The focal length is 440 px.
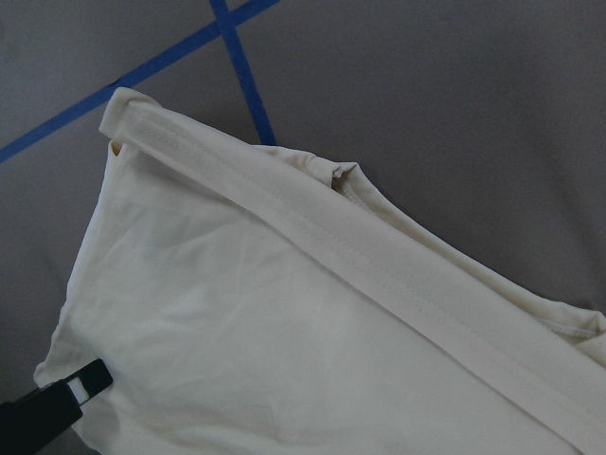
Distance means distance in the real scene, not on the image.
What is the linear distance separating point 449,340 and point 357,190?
97 mm

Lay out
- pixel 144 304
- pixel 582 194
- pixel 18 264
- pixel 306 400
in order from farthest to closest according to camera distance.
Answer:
1. pixel 18 264
2. pixel 144 304
3. pixel 306 400
4. pixel 582 194

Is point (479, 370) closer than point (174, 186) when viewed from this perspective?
Yes

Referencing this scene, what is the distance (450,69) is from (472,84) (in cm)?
1.5

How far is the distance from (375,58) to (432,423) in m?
0.208

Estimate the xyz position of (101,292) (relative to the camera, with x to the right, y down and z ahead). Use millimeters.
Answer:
(-142, 47, 308)

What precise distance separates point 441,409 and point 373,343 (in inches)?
1.97

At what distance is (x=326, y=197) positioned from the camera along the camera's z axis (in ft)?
0.802

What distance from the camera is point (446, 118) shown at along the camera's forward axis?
243 millimetres

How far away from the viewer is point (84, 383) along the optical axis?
281 millimetres

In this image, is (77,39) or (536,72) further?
(77,39)

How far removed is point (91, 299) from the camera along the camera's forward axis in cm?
30.9

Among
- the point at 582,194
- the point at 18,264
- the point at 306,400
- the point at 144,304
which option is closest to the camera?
the point at 582,194

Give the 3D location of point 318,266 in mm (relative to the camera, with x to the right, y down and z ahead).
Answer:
(9, 25, 264)

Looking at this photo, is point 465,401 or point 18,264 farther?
point 18,264

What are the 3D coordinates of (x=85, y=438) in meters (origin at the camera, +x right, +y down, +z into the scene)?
(-0.153, 0.148, 0.305)

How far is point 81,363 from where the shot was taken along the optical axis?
12.20 inches

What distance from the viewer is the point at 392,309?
0.245 m

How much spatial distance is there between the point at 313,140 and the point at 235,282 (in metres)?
0.102

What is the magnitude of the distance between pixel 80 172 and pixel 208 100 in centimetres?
12.0

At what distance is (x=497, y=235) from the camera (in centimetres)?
24.1

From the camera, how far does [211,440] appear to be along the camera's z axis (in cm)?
28.2

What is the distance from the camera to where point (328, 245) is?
251 mm
